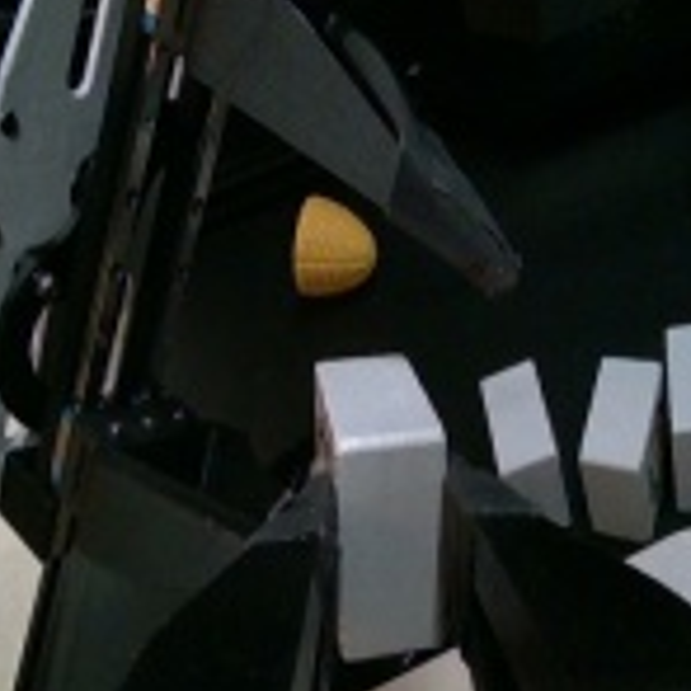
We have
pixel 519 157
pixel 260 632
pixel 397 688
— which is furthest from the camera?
pixel 519 157

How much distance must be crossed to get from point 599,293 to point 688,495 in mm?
94

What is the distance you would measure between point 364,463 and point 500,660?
0.107ft

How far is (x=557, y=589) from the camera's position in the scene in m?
0.09

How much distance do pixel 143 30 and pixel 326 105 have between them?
4.5cm

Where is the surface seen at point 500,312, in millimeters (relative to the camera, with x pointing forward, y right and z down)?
(342, 71, -11)

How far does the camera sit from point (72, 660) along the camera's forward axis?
13.25 inches

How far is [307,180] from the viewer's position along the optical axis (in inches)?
18.43

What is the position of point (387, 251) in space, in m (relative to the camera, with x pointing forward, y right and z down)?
(0.398, 0.023, -0.037)

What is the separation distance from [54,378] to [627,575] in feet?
0.48

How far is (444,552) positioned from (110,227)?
4.14 inches

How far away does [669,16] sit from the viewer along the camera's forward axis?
0.36 metres

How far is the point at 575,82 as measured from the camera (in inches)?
14.59

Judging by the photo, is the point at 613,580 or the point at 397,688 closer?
the point at 613,580

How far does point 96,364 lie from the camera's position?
192 mm

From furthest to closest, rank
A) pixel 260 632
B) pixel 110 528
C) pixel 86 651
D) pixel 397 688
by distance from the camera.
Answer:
pixel 86 651
pixel 397 688
pixel 110 528
pixel 260 632

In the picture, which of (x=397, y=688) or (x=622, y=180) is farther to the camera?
(x=622, y=180)

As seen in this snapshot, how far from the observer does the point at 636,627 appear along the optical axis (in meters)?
0.09

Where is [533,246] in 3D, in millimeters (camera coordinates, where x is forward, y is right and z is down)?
(355, 89, -35)

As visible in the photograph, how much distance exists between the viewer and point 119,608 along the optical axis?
0.34 metres

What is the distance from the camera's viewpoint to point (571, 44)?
371 millimetres

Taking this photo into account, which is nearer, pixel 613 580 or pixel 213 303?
pixel 613 580
